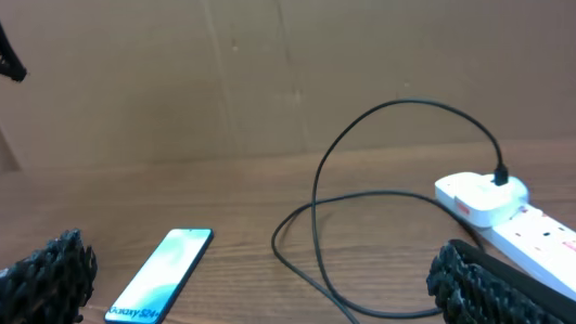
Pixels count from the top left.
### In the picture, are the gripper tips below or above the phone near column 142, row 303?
above

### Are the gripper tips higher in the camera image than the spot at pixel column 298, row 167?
no

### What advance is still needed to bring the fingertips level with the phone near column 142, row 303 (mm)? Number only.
211

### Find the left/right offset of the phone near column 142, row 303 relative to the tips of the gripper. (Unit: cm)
left: 15.1

